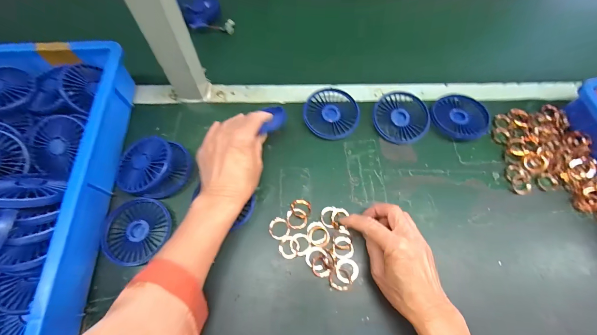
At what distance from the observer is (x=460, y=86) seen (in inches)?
19.11

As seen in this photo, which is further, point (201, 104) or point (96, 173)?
point (201, 104)

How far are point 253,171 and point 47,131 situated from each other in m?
0.296

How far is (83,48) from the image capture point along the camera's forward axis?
390 millimetres

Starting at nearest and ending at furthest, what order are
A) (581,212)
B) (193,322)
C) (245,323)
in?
1. (193,322)
2. (245,323)
3. (581,212)

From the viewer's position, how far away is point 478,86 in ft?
1.586

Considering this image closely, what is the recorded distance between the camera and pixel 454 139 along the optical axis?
0.430 meters

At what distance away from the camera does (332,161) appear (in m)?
0.420

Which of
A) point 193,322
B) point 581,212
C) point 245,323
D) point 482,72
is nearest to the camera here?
point 193,322

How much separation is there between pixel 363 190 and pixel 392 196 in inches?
1.66

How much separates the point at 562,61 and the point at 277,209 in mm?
1239

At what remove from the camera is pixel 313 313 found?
33.8cm

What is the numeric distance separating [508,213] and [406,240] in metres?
0.193

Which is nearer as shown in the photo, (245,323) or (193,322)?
(193,322)

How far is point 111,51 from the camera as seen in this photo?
395 mm

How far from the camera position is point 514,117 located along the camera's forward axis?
1.458 ft

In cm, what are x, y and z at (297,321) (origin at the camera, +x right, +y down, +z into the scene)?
(-0.1, 19.1, 33.7)

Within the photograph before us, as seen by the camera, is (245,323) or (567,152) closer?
(245,323)

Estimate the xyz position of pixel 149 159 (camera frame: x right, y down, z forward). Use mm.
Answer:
(-210, -12, 385)

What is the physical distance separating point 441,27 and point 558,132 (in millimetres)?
904

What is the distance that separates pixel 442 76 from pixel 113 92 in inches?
50.97

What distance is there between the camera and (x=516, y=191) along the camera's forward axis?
39.6 cm

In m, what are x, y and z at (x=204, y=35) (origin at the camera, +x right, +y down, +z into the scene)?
(-0.191, -0.268, 0.553)
